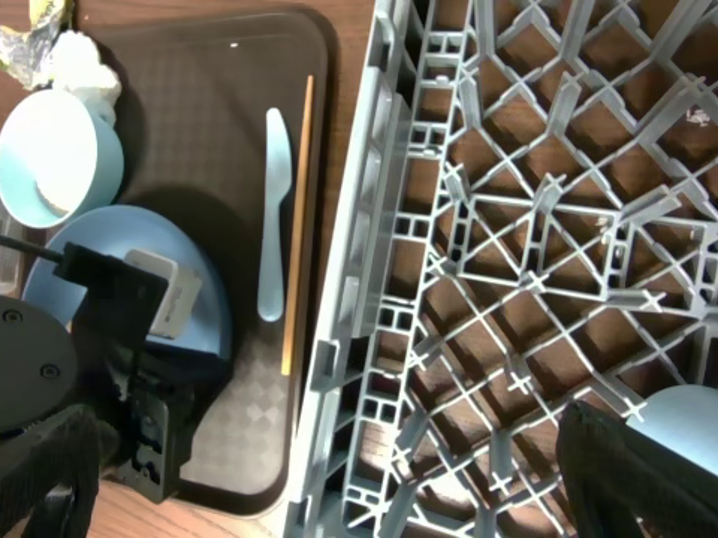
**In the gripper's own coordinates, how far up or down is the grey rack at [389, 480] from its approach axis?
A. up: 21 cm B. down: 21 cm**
B

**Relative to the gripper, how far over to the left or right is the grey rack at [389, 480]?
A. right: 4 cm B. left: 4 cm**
A

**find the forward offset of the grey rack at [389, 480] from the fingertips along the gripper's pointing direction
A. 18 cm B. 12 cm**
A

